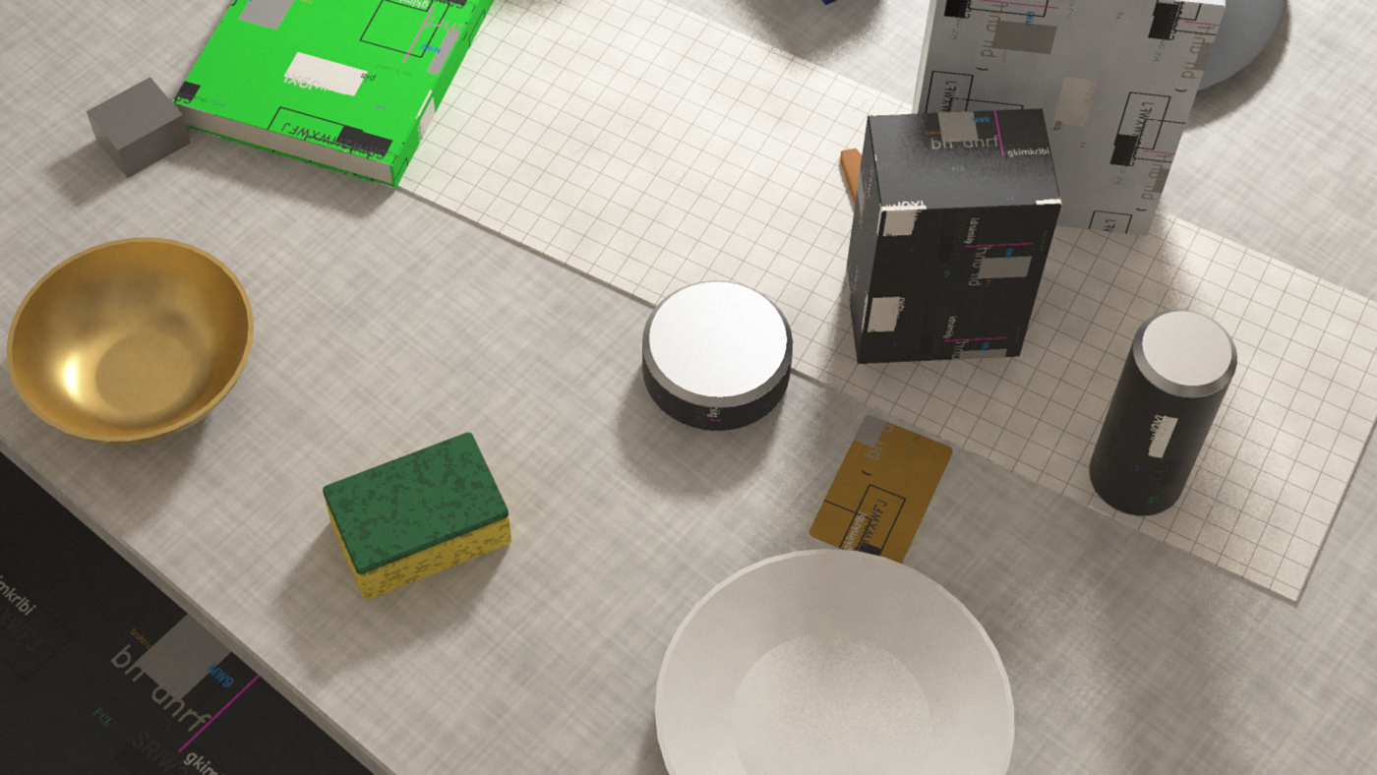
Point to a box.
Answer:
(949,234)

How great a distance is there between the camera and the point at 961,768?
108.5cm

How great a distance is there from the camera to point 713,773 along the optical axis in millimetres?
1082

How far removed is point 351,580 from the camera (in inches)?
45.25

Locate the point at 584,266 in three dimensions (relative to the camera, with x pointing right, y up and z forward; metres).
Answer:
(-0.062, 0.072, 1.259)

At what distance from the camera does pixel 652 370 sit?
1.18 meters

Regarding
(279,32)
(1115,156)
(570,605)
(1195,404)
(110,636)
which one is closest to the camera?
(1195,404)

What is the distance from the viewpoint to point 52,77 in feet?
4.37

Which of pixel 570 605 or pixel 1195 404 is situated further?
pixel 570 605

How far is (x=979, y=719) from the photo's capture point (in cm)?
109.6

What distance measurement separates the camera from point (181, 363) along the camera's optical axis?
121.6 centimetres

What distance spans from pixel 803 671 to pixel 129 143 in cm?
51.6

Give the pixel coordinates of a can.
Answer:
(717, 355)

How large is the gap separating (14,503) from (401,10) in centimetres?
79.3

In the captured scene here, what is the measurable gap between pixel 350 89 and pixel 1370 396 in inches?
24.89

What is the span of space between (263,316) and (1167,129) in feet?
1.74

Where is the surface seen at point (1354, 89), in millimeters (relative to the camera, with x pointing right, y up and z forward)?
(422, 189, 1346)

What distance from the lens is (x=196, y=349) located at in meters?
1.22

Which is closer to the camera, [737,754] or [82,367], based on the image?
[737,754]
